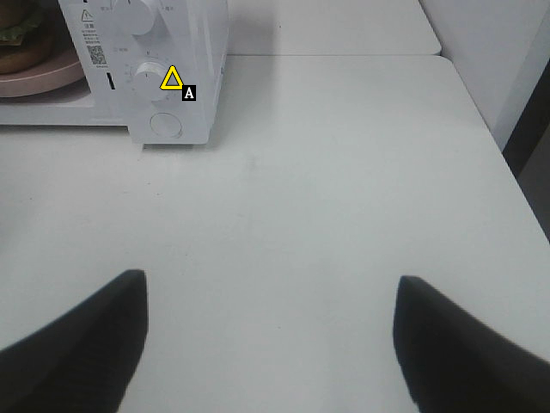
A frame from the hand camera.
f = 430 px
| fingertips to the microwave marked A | 376 millimetres |
